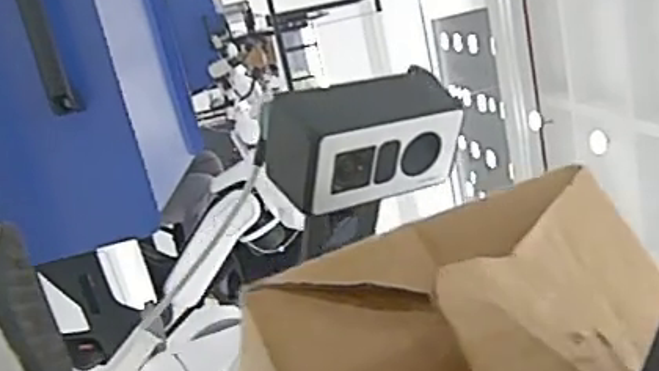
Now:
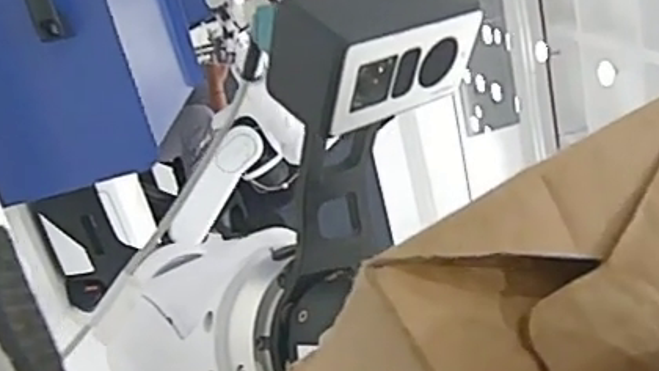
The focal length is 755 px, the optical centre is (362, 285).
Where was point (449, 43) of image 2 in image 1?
[429, 136]
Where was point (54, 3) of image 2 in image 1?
[68, 80]
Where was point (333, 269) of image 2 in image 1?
hidden
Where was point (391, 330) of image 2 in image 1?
moved
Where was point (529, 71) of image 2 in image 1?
[523, 139]
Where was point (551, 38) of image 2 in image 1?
[544, 108]
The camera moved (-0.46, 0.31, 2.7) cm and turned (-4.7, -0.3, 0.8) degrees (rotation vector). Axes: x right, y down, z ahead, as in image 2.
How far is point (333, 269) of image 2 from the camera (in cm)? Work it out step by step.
Match in image 1: hidden, so can't triangulate
Estimated depth: about 28.1 cm
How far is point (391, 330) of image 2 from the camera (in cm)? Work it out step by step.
Match in image 1: it moved, so can't triangulate
Estimated depth: about 13.4 cm
